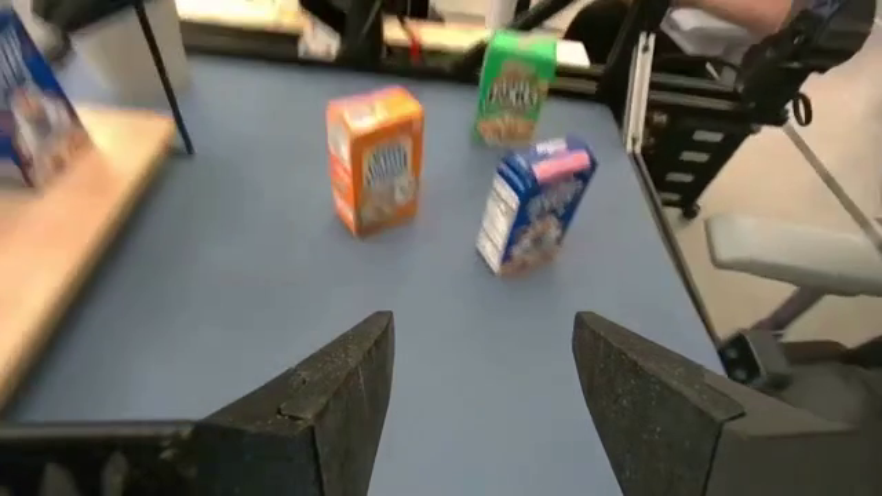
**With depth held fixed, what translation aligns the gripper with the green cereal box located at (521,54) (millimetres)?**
right 68 millimeters; up 91 millimeters

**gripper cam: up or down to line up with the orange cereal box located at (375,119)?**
up

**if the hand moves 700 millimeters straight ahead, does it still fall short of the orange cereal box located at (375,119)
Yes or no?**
no

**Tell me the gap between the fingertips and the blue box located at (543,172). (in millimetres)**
250 millimeters

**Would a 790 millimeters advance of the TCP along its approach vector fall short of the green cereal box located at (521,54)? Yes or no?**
no

